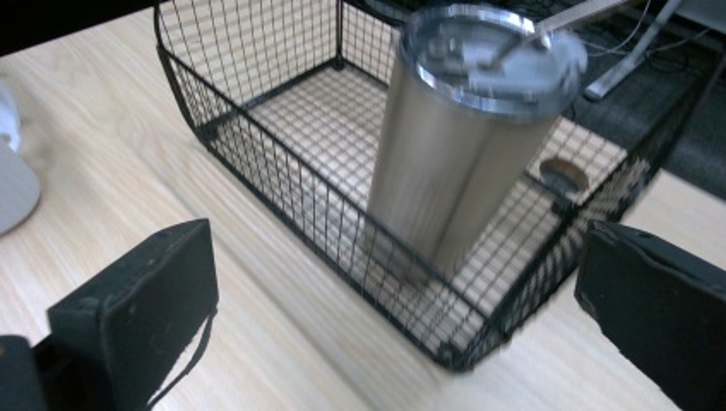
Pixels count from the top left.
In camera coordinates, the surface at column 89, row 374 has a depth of 5 cm.
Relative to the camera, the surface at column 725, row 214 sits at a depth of 36 cm.
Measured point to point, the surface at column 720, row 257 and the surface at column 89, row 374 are 45 cm apart.
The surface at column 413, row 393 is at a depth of 25 cm.
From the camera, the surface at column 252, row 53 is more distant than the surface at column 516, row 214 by 11 cm.
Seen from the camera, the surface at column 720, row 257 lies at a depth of 33 cm.
